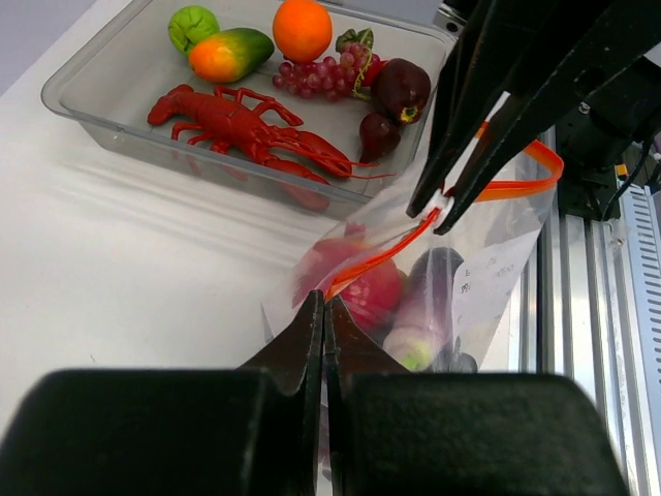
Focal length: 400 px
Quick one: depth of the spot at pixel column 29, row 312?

About 15.7 in.

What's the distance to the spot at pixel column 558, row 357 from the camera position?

About 15.7 in.

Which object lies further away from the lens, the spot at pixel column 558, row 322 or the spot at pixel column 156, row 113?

The spot at pixel column 156, row 113.

